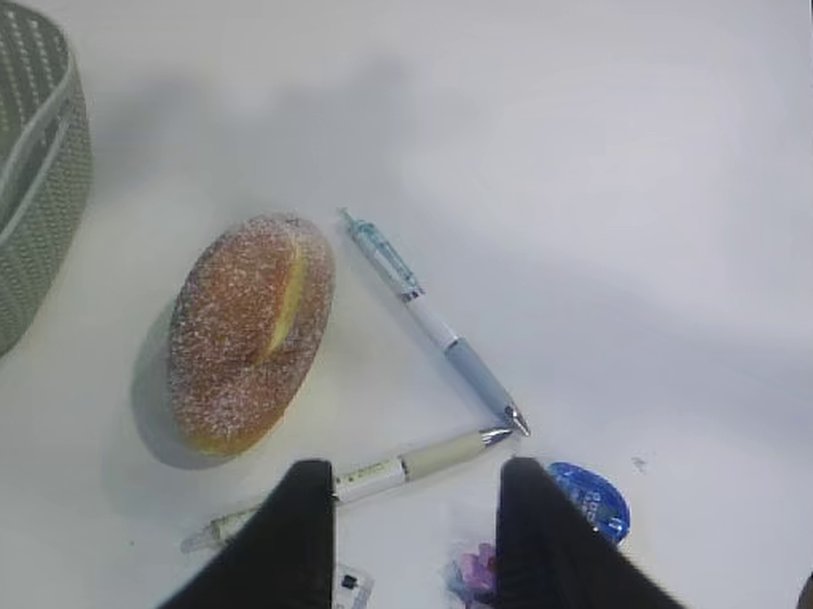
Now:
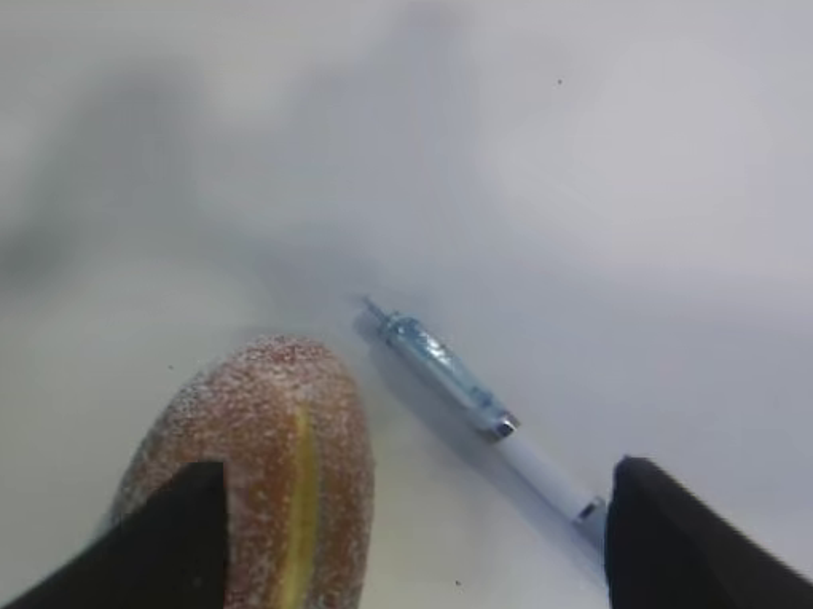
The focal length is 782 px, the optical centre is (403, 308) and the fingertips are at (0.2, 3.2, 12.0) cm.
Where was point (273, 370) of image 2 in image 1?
[285, 225]
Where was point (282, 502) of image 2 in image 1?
[282, 284]
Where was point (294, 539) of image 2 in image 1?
[286, 303]
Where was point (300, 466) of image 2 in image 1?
[295, 268]
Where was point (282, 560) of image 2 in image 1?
[278, 312]
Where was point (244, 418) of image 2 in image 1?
[268, 239]
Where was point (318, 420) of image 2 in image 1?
[308, 250]
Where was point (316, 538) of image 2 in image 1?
[298, 302]
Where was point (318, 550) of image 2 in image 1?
[298, 308]
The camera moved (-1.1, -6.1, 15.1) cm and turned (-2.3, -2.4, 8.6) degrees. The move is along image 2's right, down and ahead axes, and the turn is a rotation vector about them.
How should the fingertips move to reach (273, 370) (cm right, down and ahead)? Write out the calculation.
Same point in image 1: (285, 225)
Lens distortion: small
With the camera's turn undone = (285, 225) rotated by (2.3, 2.4, -8.6) degrees = (304, 210)
Parallax in y = 210 − 370 = -160 px
Pixels from centre = 210 − 308 = -98 px
Depth = (focal length × move down − pixels from centre × move ahead) ÷ parallax = (782 × (-6.1) − (-98) × 15.1) ÷ (-160) = (-4770.2 − (-1479.8)) ÷ (-160) = -3290.4 ÷ (-160) = 20.6 cm
Right of the camera = (x − centre x) × depth ÷ focal length = (273 − 403) × 20.6 ÷ 782 = -3.4 cm
Down from the camera = (y − centre y) × depth ÷ focal length = (370 − 308) × 20.6 ÷ 782 = 1.6 cm
Offset = (right, down, depth) − fingertips = (-3.4, 1.6, 20.6) − (0.2, 3.2, 12.0) = (-3.6, -1.6, 8.6) cm
Between the fingers? no
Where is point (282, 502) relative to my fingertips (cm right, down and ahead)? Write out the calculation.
Same point in image 1: (282, 284)
Lens distortion: small
With the camera's turn undone = (282, 284) rotated by (2.3, 2.4, -8.6) degrees = (311, 269)
Parallax in y = 269 − 502 = -233 px
Pixels from centre = 269 − 308 = -39 px
Depth = (focal length × move down − pixels from centre × move ahead) ÷ parallax = (782 × (-6.1) − (-39) × 15.1) ÷ (-233) = (-4770.2 − (-588.9)) ÷ (-233) = -4181.3 ÷ (-233) = 17.9 cm
Right of the camera = (x − centre x) × depth ÷ focal length = (282 − 403) × 17.9 ÷ 782 = -2.8 cm
Down from the camera = (y − centre y) × depth ÷ focal length = (502 − 308) × 17.9 ÷ 782 = 4.4 cm
Offset = (right, down, depth) − fingertips = (-2.8, 4.4, 17.9) − (0.2, 3.2, 12.0) = (-3.0, 1.2, 5.9) cm
Between the fingers? no
